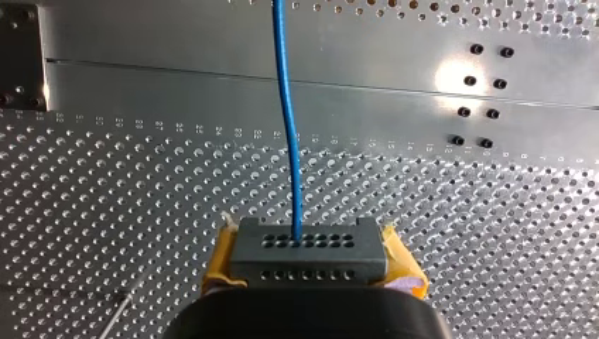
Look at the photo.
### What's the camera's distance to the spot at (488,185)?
0.458 m

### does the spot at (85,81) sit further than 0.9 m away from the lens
No

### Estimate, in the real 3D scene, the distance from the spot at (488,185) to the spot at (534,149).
0.059 m

